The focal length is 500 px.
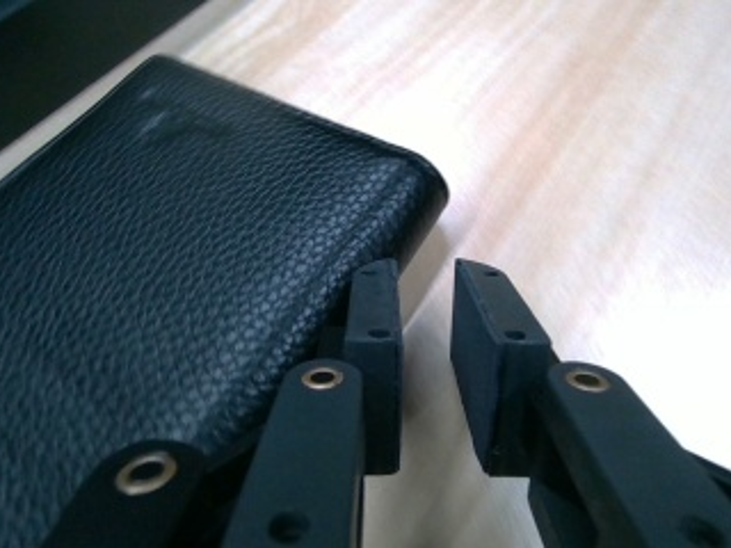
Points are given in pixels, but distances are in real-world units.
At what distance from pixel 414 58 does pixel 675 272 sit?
0.331ft

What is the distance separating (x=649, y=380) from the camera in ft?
0.344

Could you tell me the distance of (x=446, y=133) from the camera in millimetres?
144

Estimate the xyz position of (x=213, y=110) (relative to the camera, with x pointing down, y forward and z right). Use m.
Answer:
(-0.038, 0.115, -0.035)

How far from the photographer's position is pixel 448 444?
101 millimetres

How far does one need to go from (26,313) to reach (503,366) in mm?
87

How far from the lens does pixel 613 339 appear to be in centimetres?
11.0

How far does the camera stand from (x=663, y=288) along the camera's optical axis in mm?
115

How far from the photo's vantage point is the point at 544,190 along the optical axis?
0.131 meters

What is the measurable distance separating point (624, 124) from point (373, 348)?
0.380ft

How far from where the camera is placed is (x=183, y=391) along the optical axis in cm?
8.4

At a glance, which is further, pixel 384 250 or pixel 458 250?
pixel 458 250

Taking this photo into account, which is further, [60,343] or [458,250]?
[458,250]

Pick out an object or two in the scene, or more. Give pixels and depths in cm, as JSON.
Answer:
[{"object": "wallet", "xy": [124, 309], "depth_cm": 9.2}]

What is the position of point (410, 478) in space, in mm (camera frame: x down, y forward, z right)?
(41, 99, 9)

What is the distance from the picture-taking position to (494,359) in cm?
7.1

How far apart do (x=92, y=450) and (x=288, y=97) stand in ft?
0.373

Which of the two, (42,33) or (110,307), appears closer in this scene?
(110,307)
